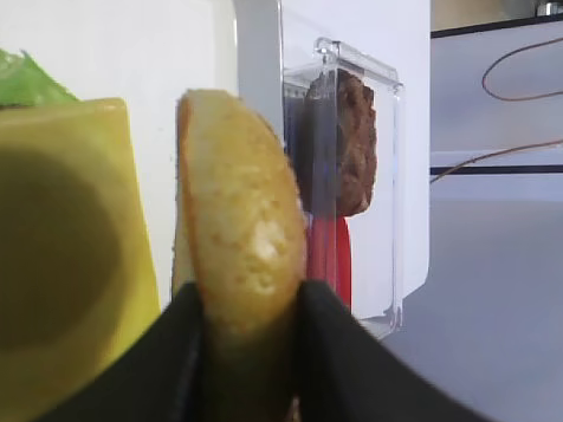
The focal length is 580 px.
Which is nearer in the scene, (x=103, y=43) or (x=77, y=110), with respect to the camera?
(x=77, y=110)

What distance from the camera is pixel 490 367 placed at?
5.415 feet

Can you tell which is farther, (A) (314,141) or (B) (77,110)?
(A) (314,141)

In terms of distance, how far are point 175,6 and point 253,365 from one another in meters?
0.219

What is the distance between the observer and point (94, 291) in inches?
6.58

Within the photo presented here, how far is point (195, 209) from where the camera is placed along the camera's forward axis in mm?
104

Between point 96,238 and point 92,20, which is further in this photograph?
point 92,20

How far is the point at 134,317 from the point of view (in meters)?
0.183

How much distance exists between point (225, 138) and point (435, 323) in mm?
1676

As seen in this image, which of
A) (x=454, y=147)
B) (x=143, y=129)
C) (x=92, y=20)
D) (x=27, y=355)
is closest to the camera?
(x=27, y=355)

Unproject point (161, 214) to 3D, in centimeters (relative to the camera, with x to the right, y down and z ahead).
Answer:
(-5.7, 0.2, 27.1)

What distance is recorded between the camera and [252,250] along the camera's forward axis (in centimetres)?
10.2

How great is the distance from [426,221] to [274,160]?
2.012 ft

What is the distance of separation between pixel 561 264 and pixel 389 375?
159.3cm

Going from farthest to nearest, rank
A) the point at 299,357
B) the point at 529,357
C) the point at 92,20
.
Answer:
the point at 529,357 > the point at 92,20 > the point at 299,357

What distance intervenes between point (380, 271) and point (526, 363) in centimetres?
135.1

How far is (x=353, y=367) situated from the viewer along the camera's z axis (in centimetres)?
8.4

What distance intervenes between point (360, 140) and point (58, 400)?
0.740ft

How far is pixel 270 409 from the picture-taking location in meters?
0.110

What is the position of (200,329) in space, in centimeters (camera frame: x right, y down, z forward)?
(-1.4, 2.0, 9.9)

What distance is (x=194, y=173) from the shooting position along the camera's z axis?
0.106 m

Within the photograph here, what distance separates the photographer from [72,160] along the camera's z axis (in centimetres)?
15.9

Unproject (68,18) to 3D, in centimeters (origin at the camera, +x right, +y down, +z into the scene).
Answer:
(-8.2, -7.4, 22.0)
